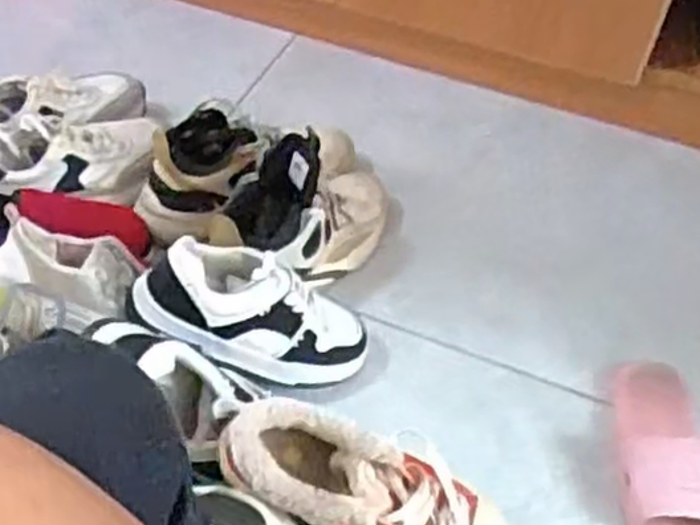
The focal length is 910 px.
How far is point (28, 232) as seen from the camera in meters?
0.83

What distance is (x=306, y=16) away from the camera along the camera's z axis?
136.4 cm

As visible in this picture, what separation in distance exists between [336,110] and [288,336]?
1.832 feet

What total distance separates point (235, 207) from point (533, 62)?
0.49m

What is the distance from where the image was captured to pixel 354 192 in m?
1.07

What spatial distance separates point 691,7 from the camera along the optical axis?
1.18 m

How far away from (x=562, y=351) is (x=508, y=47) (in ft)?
1.53

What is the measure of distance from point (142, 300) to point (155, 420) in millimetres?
451

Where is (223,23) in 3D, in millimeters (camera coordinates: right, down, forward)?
(-201, -371, 1433)

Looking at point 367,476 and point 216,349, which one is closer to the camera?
point 367,476

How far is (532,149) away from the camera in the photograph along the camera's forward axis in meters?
1.25

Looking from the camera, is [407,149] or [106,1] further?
[106,1]

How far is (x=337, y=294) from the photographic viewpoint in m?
0.99

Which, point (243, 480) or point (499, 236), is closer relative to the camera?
point (243, 480)

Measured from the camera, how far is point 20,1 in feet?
4.87

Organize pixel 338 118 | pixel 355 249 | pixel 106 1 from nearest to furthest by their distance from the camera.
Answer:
pixel 355 249 < pixel 338 118 < pixel 106 1

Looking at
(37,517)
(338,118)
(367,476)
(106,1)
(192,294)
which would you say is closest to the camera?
(37,517)

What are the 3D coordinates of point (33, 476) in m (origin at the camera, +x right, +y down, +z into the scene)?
(-0.107, 0.072, 0.295)

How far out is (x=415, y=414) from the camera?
0.91 metres

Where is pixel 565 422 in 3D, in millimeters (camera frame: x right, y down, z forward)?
(211, 160, 930)

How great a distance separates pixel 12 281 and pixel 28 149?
0.27m

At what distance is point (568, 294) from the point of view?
1.06 meters
